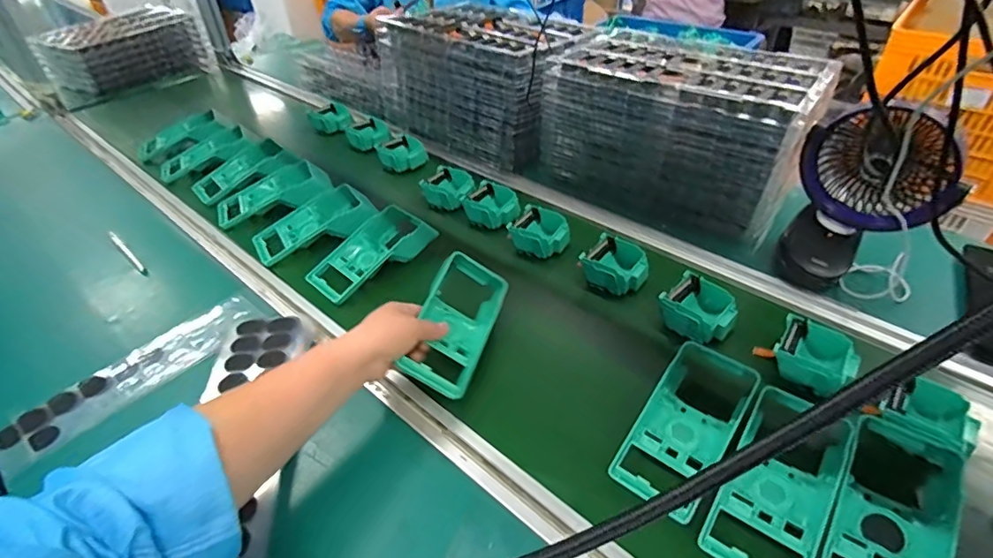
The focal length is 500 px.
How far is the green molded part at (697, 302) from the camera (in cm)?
62.7
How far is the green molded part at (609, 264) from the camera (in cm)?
69.9
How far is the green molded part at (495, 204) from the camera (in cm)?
82.5
